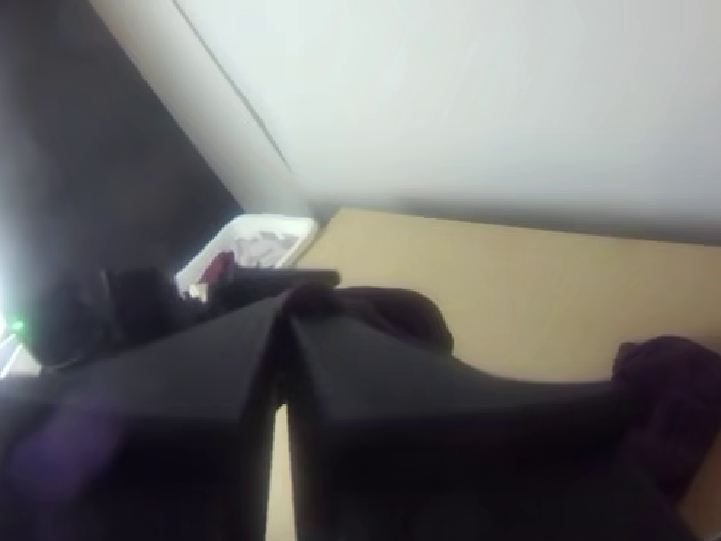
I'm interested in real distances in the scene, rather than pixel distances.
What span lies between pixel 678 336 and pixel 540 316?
188 millimetres

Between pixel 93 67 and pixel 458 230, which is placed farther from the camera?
pixel 93 67

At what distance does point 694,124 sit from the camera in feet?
1.727

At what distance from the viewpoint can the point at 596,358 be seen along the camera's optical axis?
52.3cm

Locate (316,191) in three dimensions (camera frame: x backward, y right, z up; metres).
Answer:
(-1.349, -0.120, 0.216)

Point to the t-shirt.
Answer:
(679,399)

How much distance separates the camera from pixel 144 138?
5.288 ft

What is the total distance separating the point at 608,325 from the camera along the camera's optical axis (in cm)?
54.4

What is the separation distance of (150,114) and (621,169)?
1.539 meters

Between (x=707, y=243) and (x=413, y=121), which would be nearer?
(x=707, y=243)

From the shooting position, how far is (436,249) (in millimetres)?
803

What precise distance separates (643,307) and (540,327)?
0.134 meters

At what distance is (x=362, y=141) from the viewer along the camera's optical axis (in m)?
1.035

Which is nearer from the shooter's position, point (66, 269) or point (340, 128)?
point (340, 128)

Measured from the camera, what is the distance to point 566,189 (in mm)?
771

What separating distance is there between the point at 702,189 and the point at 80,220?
5.653 feet

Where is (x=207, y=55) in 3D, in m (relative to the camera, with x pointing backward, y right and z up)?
(-1.174, -0.396, 0.556)

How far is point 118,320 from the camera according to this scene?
285mm
